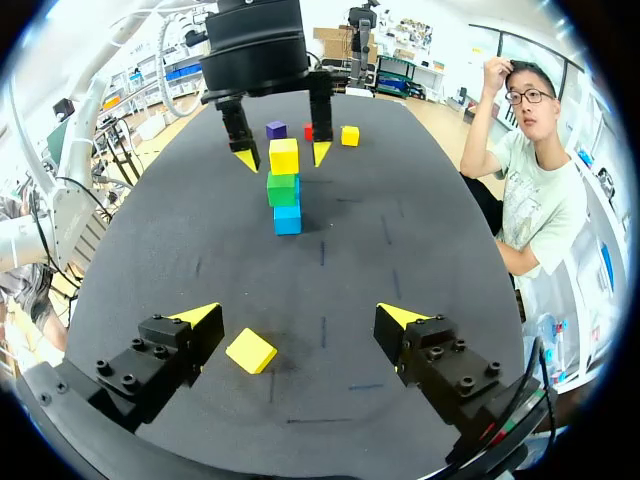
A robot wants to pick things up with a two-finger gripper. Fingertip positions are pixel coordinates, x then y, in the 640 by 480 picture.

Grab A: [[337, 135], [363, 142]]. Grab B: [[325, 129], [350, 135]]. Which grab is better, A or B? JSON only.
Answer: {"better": "A", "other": "finger_hits_object"}

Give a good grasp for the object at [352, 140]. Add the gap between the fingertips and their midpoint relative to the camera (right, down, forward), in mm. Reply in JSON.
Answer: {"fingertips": [[337, 137], [361, 141]], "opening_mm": 46, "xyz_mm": [82, -183, 379]}

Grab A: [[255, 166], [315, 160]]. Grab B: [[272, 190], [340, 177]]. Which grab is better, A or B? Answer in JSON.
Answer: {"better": "A", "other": "slips"}

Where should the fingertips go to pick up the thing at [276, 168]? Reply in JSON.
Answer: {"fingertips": [[250, 181], [315, 167]]}

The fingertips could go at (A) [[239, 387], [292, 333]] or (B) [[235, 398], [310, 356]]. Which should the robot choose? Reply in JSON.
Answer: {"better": "A", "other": "slips"}

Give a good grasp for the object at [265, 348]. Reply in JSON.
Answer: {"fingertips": [[234, 335], [279, 370]]}

